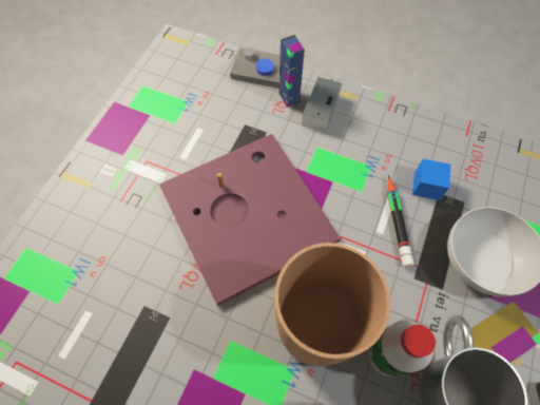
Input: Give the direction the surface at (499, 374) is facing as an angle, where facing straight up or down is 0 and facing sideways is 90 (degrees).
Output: 88°
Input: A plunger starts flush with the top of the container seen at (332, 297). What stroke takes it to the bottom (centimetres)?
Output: 13.5 centimeters
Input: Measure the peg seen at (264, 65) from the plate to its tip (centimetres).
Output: 0.8 centimeters
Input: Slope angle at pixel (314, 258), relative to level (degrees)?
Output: 89°
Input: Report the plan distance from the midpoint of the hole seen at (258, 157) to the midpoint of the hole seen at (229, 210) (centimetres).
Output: 9.5 centimeters
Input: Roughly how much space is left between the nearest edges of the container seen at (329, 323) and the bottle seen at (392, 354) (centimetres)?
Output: 1.2 centimeters
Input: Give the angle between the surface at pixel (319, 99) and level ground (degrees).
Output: 0°
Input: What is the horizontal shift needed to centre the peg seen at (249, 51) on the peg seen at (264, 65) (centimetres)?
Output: 3.8 centimeters
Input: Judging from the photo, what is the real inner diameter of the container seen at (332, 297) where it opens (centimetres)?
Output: 10.4 centimeters
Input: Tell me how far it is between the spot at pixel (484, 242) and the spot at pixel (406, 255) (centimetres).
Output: 11.3 centimeters
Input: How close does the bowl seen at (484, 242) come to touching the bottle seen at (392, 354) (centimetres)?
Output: 10.0 centimeters
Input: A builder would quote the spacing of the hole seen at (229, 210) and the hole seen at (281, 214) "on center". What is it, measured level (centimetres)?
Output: 7.3 centimeters
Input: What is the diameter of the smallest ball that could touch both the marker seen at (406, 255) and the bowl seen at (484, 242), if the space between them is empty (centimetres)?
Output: 4.4 centimeters
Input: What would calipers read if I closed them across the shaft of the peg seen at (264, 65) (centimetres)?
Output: 3.0 centimeters
